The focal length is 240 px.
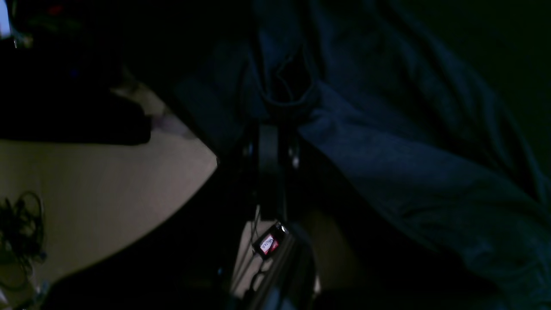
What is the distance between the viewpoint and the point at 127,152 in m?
1.164

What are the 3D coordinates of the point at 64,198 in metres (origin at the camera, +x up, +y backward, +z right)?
(-0.240, -1.305, -1.185)

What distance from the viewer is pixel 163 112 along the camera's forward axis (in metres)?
1.087

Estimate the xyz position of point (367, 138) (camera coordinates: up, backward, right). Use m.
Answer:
(0.014, -0.201, 0.077)

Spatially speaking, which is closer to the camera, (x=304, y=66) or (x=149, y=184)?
(x=304, y=66)

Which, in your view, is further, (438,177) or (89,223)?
(89,223)

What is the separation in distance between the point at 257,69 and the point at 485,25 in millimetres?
188

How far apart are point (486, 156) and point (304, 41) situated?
0.593 ft

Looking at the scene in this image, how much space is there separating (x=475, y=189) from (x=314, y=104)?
15.0 centimetres

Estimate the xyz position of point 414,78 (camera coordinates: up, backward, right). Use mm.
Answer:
(64, -198, 116)

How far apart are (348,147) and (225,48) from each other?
148 mm

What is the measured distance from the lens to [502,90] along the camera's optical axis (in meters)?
0.185

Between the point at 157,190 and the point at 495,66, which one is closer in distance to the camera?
the point at 495,66

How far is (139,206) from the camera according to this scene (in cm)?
118.1

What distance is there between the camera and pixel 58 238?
1.340 m

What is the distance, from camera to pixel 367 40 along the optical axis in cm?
20.2

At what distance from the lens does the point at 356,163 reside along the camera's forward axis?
0.659 ft

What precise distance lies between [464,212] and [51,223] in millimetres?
1892

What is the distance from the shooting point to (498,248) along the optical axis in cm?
19.0

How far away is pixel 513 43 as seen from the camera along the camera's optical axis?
181 millimetres

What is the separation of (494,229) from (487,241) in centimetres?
1.2
